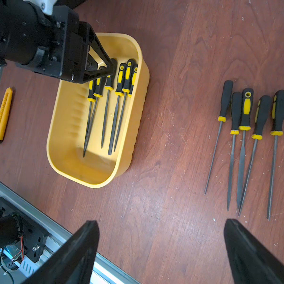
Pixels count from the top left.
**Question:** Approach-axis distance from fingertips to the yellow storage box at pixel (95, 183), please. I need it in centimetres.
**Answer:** 14.3cm or so.

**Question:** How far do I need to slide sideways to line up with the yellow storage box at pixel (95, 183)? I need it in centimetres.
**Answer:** 11.3cm left, approximately.

